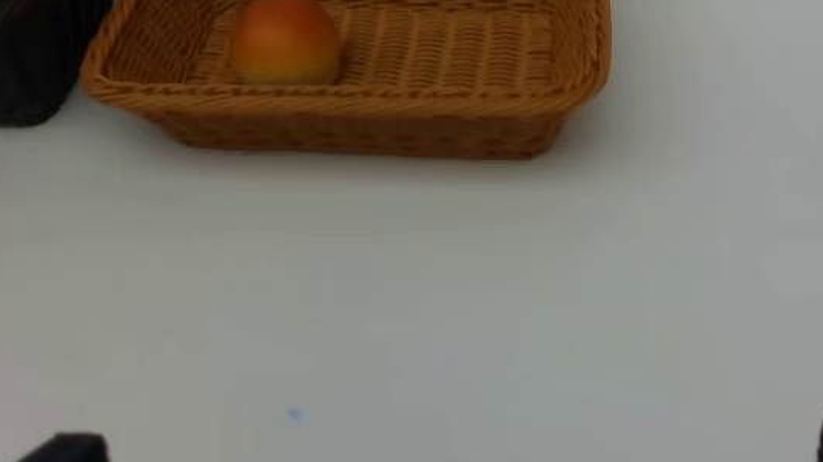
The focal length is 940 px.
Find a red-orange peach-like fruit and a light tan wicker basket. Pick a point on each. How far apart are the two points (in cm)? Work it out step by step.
Red-orange peach-like fruit: at (288, 39), depth ≈ 56.3 cm
Light tan wicker basket: at (356, 128), depth ≈ 54.2 cm
Offset across the image ≈ 7.0 cm
Depth offset = 56.3 − 54.2 = 2.1 cm
Total distance = √(offset across the image² + depth offset²) = √(7.0² + 2.1²) = 7.3 cm
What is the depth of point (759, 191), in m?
0.539
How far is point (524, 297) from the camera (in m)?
0.491
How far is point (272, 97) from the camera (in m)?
0.513
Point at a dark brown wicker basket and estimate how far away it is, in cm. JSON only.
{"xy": [17, 46], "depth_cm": 54.9}
